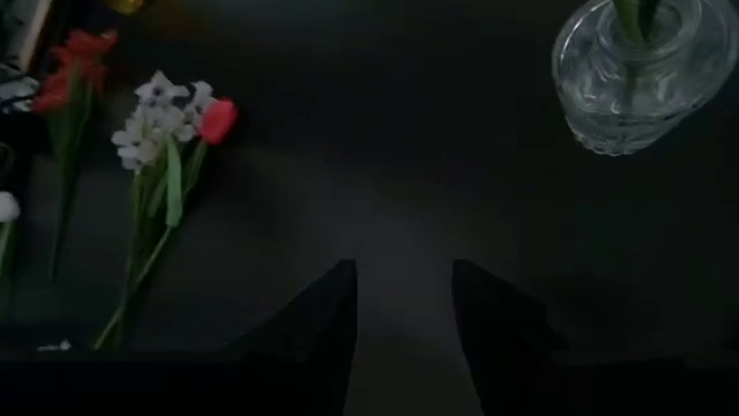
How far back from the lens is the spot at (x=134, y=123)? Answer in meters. 0.383 m.
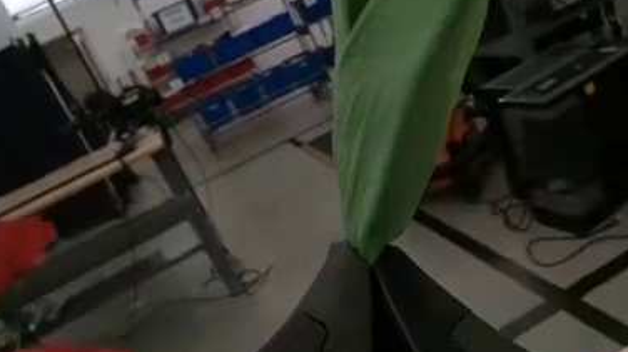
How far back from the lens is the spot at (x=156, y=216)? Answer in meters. 2.667 m.
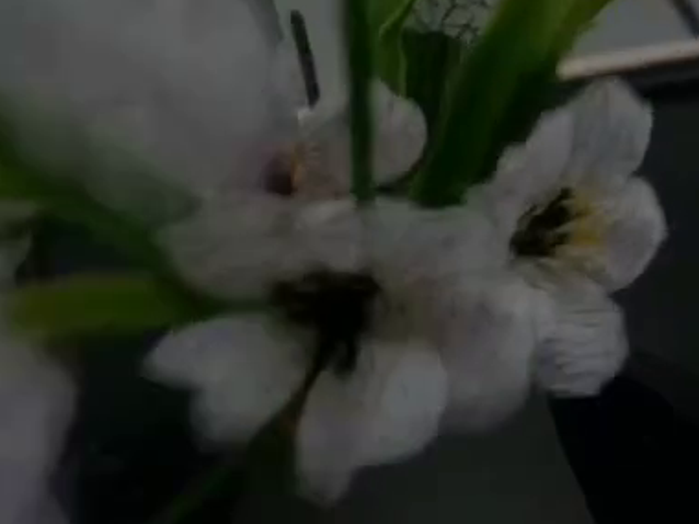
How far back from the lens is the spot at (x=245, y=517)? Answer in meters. 0.279 m.
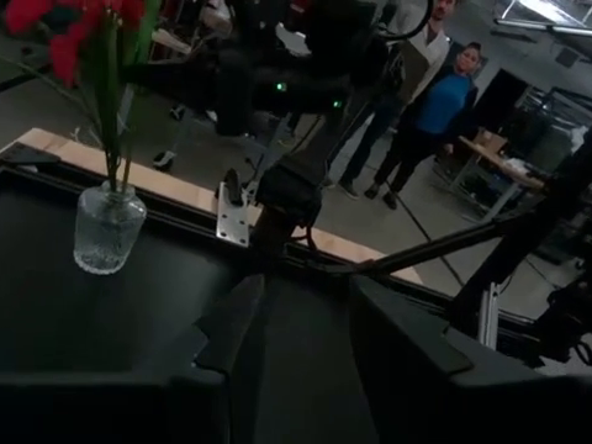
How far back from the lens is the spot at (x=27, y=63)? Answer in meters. 3.065 m.
